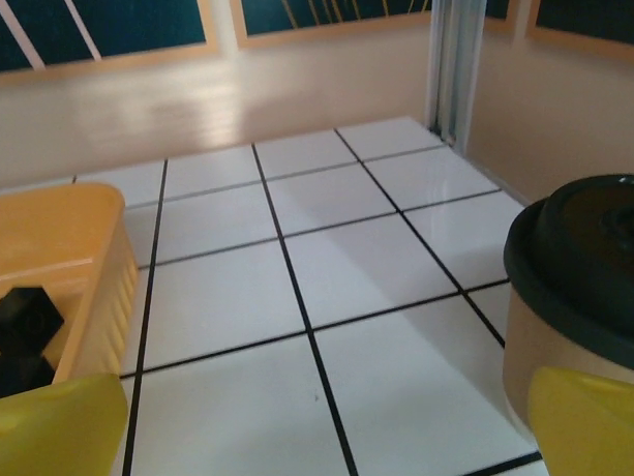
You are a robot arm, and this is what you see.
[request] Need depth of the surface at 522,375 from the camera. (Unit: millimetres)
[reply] From where the picture was taken, the surface at 522,375 is about 166 mm away.
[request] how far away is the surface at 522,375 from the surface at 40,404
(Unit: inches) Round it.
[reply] The Euclidean distance from the surface at 40,404 to the surface at 522,375 measures 7 in.
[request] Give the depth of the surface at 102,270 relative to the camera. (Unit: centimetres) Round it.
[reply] From the viewpoint of this photo, the surface at 102,270 is 20 cm away.
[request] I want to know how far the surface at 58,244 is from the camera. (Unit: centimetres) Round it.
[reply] The distance from the camera to the surface at 58,244 is 30 cm.
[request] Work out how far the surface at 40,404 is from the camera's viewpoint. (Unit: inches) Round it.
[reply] The surface at 40,404 sits 3 in from the camera.
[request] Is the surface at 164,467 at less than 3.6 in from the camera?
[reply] no
